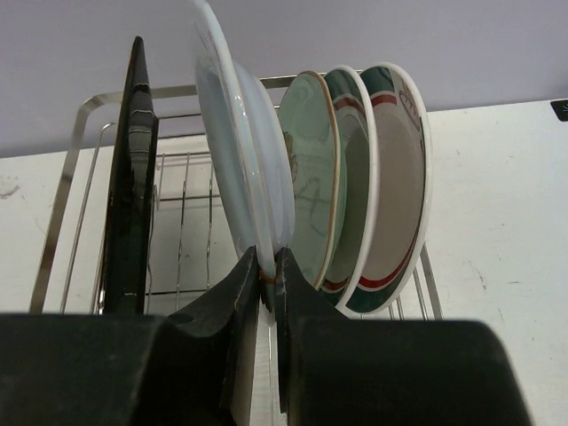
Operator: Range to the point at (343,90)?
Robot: Somewhere near 24.1 cm.
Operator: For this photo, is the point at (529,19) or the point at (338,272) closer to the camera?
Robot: Looks like the point at (338,272).
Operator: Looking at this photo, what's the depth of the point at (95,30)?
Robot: About 33.2 cm from the camera.
